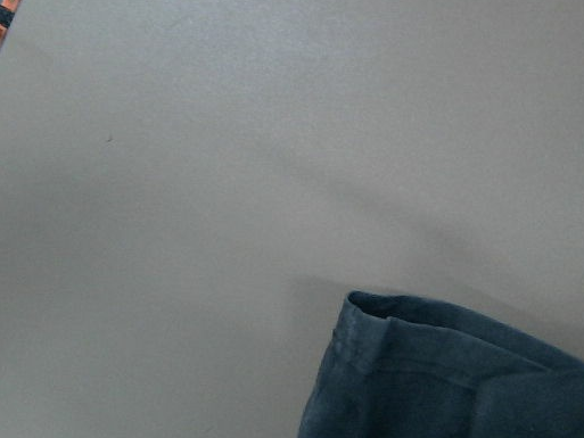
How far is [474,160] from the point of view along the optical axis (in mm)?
237

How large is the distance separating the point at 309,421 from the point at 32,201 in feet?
0.597

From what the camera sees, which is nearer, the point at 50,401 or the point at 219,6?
the point at 219,6

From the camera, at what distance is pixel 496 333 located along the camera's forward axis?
0.737 ft

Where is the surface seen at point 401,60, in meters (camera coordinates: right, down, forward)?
(0.051, -0.074, 0.244)

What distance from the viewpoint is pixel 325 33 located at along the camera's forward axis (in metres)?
0.250

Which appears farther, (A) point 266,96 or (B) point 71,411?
(B) point 71,411

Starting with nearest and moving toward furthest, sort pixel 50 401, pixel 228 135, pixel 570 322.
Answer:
pixel 570 322 < pixel 228 135 < pixel 50 401

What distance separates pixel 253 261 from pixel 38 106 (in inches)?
5.59

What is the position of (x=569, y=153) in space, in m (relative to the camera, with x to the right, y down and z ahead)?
(0.124, -0.029, 0.230)

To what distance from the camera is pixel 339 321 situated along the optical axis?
24.6 centimetres

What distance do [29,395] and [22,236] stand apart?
8.4 centimetres

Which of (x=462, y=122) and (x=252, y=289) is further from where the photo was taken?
(x=252, y=289)

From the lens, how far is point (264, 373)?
0.847 ft

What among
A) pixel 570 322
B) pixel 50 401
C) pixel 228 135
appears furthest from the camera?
pixel 50 401

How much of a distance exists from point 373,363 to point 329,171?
9.1 centimetres

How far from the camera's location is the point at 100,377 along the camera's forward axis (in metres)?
0.276

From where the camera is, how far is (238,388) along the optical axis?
26.1 centimetres

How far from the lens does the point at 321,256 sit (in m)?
0.251

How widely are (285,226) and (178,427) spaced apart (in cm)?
11.5

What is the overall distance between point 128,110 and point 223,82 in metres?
0.052

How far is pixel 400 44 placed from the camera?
244mm

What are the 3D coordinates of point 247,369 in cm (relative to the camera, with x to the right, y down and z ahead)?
(-2.2, 7.4, 26.0)
